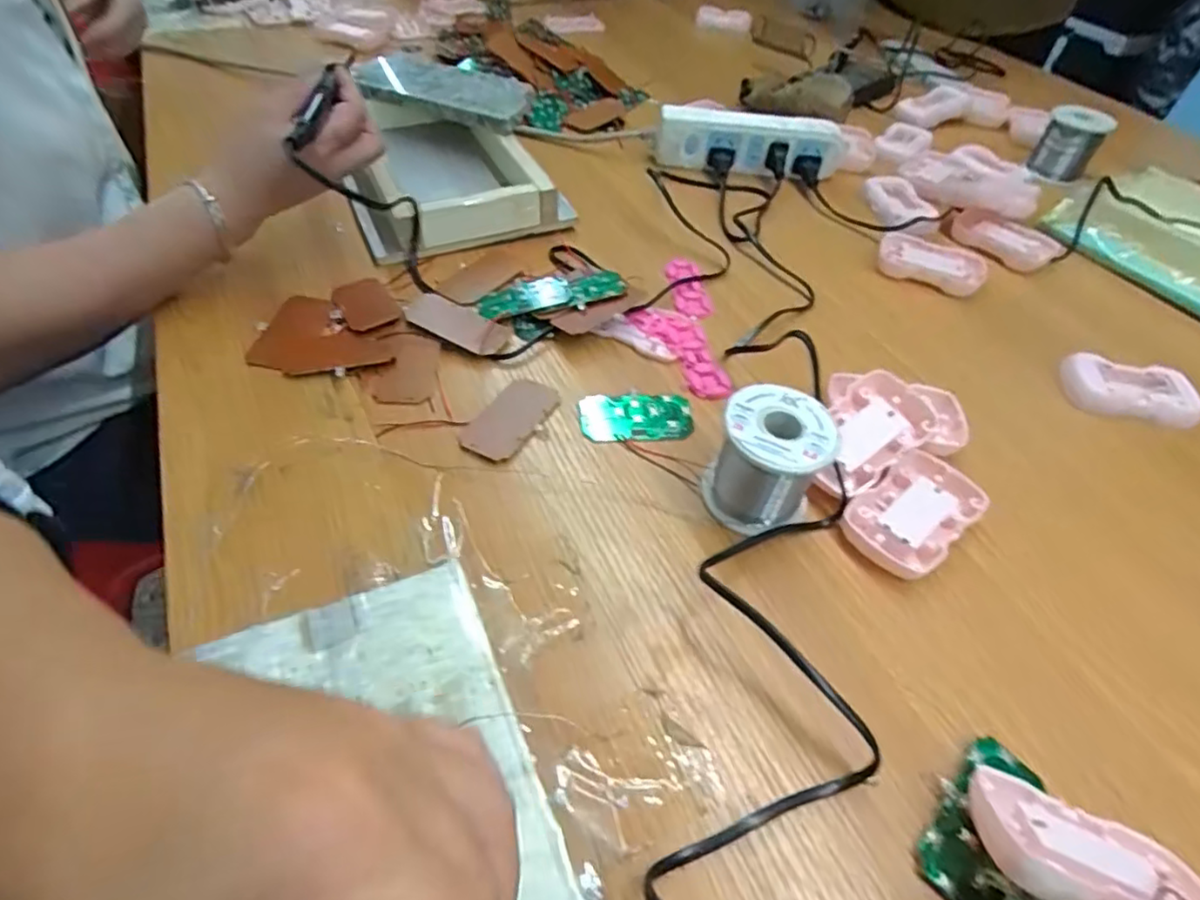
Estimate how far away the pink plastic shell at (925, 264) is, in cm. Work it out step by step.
Edges: (877, 251), (987, 279)
Real size ≈ 10.1 cm
Size in pixels = √((987 - 877)² + (279 - 251)²) = 114 px
Focal length ≈ 630 px
Distance = focal length × real size / size in pixels = 630 × 10.1 / 114 = 55.8 cm
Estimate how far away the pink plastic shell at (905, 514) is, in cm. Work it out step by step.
Edges: (951, 465), (869, 560)
Real size ≈ 7.4 cm
Size in pixels = √((951 - 869)² + (560 - 465)²) = 125 px
Distance = focal length × real size / size in pixels = 630 × 7.4 / 125 = 37.3 cm
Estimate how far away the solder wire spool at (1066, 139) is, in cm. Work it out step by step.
Edges: (1087, 107), (1052, 181)
Real size ≈ 9.2 cm
Size in pixels = √((1087 - 1052)² + (181 - 107)²) = 82 px
Distance = focal length × real size / size in pixels = 630 × 9.2 / 82 = 70.7 cm
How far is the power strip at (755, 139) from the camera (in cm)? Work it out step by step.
Edges: (655, 134), (845, 153)
Real size ≈ 19.7 cm
Size in pixels = √((845 - 655)² + (153 - 134)²) = 191 px
Distance = focal length × real size / size in pixels = 630 × 19.7 / 191 = 65.0 cm
